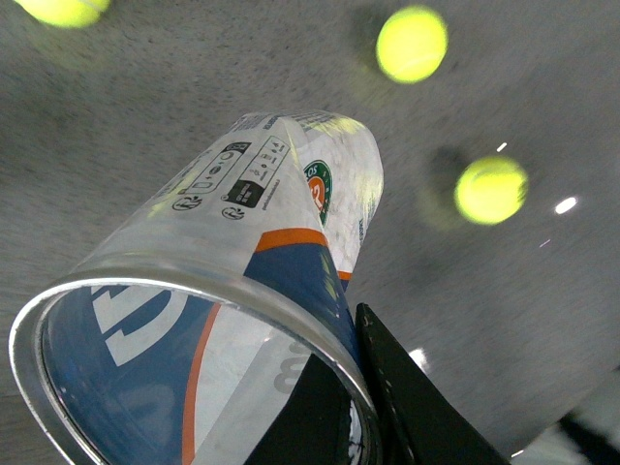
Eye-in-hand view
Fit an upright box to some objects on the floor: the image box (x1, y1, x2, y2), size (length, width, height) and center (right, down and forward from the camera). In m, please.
1. yellow tennis ball: [376, 6, 449, 83]; [0.060, 0.045, 0.067]; [0.092, -0.175, 0.376] m
2. yellow tennis ball: [454, 156, 528, 225]; [0.065, 0.054, 0.066]; [0.176, -0.041, 0.399] m

